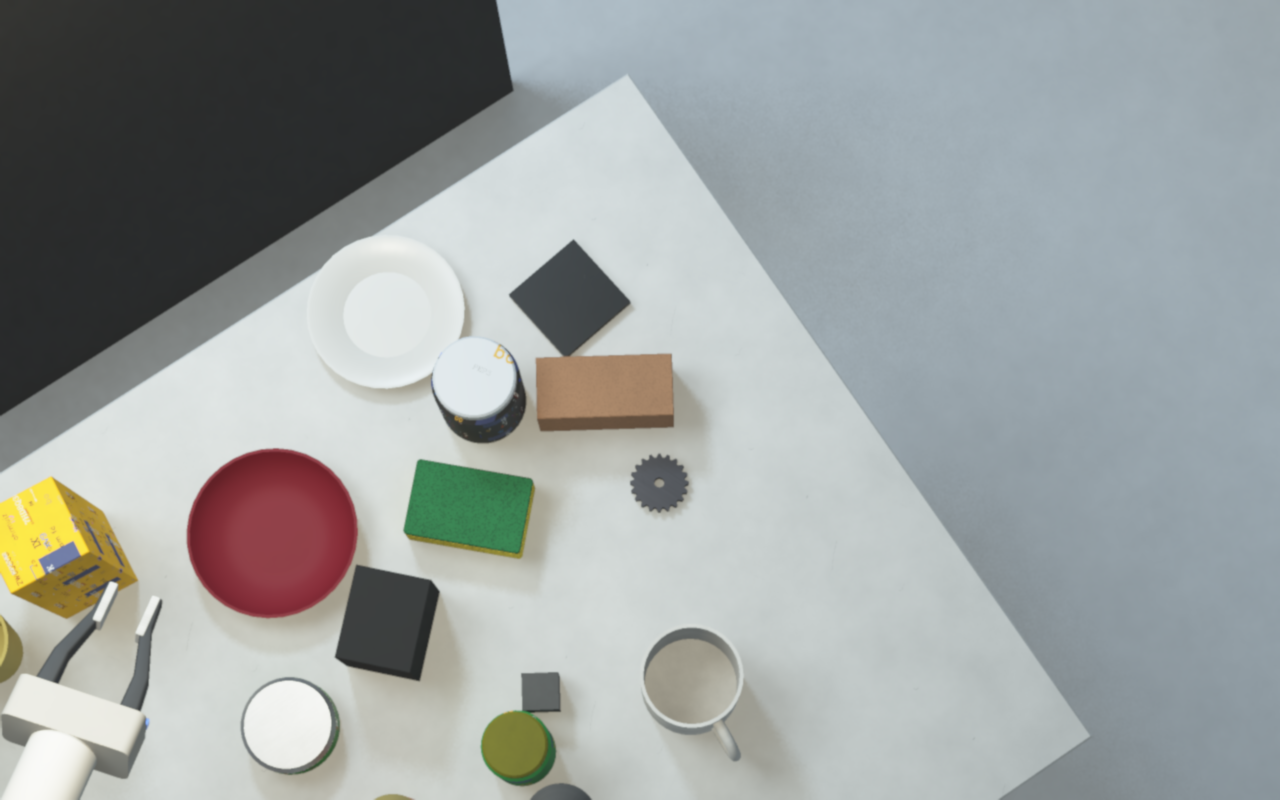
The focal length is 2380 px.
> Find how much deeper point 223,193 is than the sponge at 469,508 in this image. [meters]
0.7
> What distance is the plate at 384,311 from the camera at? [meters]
2.2
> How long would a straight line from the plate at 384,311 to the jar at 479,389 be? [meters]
0.2
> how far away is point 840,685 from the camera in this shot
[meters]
2.1
